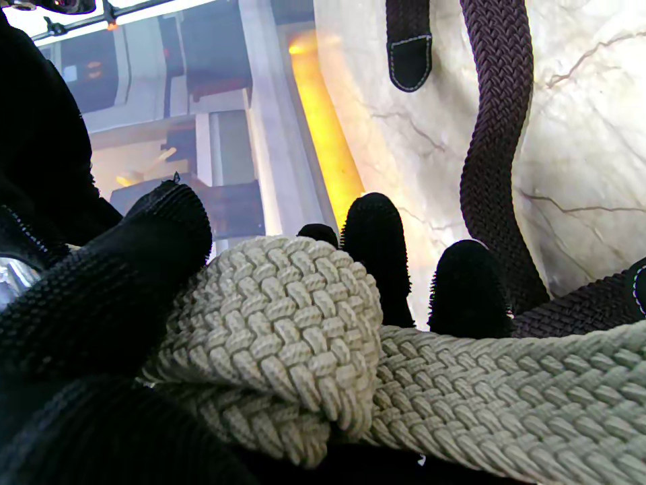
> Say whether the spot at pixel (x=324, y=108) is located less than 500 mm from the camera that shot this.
no
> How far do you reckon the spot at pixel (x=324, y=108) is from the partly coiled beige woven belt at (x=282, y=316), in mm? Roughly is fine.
718 mm
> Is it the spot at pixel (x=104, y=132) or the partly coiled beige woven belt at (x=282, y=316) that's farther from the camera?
the spot at pixel (x=104, y=132)
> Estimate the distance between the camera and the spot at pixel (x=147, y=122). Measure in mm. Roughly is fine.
703 mm
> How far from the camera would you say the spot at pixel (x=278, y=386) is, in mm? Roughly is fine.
68 mm
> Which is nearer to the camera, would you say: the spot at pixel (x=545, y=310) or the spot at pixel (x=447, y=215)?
the spot at pixel (x=545, y=310)
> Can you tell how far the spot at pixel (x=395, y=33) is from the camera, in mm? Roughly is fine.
279 mm
